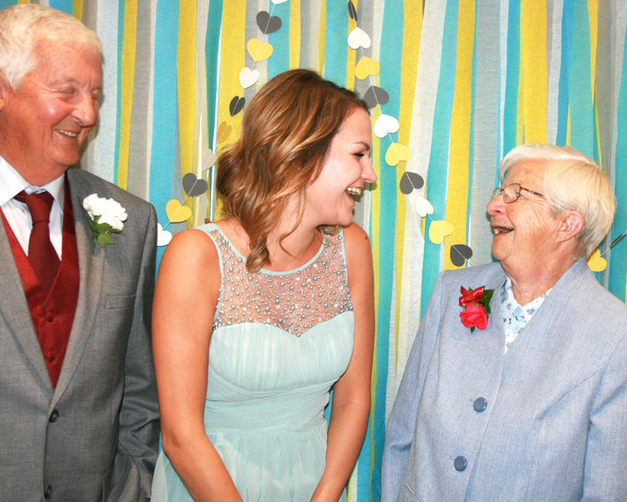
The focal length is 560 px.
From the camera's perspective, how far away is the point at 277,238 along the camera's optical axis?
6.21 ft

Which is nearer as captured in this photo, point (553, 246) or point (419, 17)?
point (553, 246)

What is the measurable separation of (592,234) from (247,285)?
3.72 ft

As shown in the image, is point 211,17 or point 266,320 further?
point 211,17

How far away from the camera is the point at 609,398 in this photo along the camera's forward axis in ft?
5.34

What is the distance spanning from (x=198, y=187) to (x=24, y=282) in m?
0.86

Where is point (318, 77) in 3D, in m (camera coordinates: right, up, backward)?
(0.02, 0.59, -1.92)

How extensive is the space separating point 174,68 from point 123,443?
4.72 ft

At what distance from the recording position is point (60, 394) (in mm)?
1564

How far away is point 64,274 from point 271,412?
2.53 feet

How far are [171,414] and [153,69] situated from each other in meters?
1.36

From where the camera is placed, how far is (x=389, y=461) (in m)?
2.01

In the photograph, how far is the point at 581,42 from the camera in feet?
7.21

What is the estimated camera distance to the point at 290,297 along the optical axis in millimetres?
1890

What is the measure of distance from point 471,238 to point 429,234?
0.57 ft

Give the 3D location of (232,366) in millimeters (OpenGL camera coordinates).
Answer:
(-250, -357, -1752)

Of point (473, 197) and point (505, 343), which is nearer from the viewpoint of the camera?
point (505, 343)

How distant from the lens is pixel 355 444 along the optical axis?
6.38 feet

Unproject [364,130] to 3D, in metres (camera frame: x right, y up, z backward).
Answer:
(0.17, 0.40, -1.89)

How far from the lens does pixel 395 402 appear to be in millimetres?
2072

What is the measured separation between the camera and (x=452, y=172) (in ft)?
7.38
